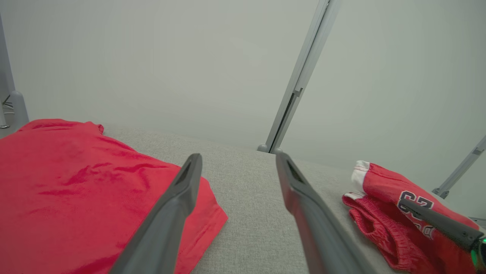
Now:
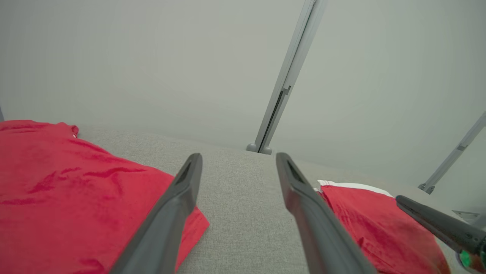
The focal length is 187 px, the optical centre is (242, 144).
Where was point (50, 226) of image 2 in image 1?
[86, 214]
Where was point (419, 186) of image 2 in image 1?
[433, 191]
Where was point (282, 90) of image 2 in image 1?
[294, 92]
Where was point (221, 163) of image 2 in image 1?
[236, 162]
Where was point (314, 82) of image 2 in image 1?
[326, 84]
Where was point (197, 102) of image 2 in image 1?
[210, 103]
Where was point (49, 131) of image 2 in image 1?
[79, 129]
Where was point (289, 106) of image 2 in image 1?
[301, 108]
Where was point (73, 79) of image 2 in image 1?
[94, 81]
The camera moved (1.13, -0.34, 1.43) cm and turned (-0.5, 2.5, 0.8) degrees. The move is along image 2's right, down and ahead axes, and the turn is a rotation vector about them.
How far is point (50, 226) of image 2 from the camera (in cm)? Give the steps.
Match in image 1: (86, 214)
Lens distortion: too large to triangulate
Depth ≈ 16.1 cm
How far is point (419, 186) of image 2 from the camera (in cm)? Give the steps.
Match in image 1: (433, 191)
Lens distortion: too large to triangulate
Depth ≈ 100.8 cm
